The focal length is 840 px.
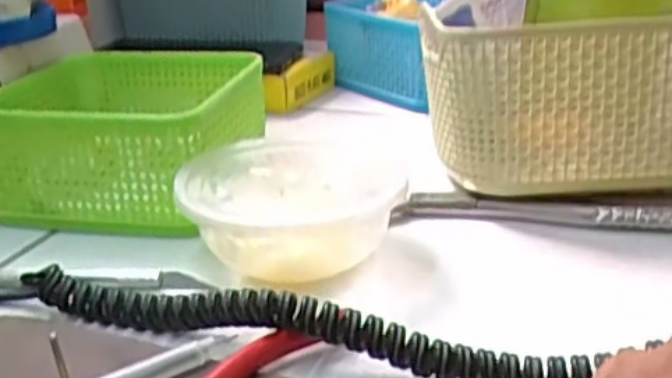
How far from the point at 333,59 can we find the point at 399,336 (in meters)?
0.377

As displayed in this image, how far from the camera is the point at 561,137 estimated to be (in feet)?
1.339

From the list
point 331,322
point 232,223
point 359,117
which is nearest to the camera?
point 331,322

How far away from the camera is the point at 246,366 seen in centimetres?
29.3

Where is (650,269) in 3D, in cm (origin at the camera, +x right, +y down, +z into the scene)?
(14.1, 3.6, 38.7)

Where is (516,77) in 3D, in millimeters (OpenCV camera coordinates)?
(84, -52, 399)

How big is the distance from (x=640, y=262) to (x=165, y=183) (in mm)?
225

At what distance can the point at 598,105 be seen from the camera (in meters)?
0.405

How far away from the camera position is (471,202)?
43.1 cm

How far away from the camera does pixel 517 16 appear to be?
46.0 centimetres

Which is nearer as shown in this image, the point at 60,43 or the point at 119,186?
the point at 119,186

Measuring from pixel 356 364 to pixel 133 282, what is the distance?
117 mm

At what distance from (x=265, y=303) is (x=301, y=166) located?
112mm

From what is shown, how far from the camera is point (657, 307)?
377mm

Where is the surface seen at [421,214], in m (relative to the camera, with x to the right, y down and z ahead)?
(0.044, 0.013, 0.433)

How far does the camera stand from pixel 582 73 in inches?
15.72

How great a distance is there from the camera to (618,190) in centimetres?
42.5

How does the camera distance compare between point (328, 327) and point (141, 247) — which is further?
point (141, 247)

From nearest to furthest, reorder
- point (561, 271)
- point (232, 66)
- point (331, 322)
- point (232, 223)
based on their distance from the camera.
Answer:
1. point (331, 322)
2. point (232, 223)
3. point (561, 271)
4. point (232, 66)

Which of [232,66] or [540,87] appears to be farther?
[232,66]

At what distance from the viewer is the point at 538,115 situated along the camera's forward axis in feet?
1.334

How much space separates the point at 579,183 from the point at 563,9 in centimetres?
9.9

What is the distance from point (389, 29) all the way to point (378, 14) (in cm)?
1.8
